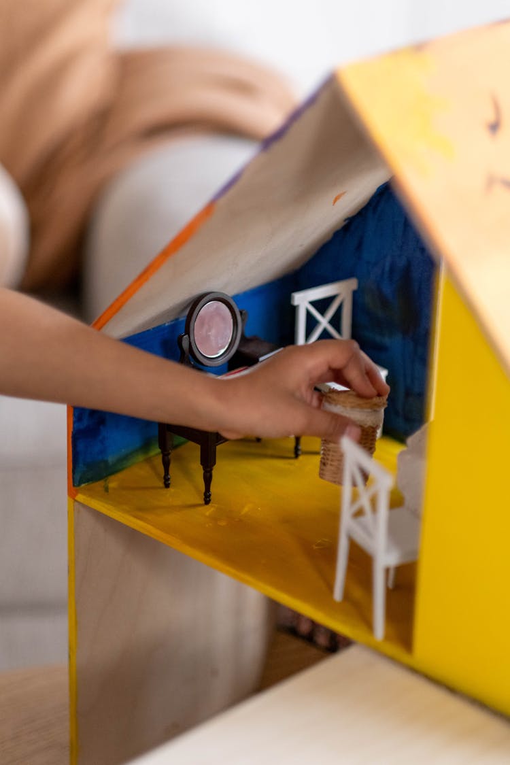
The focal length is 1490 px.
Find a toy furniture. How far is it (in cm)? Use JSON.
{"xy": [205, 352], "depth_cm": 97.0}
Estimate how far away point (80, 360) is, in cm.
85.5
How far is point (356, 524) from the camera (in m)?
0.840
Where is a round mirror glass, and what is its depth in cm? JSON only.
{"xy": [213, 329], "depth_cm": 97.0}
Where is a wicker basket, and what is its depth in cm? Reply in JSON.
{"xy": [358, 416], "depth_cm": 92.1}
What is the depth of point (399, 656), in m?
0.817
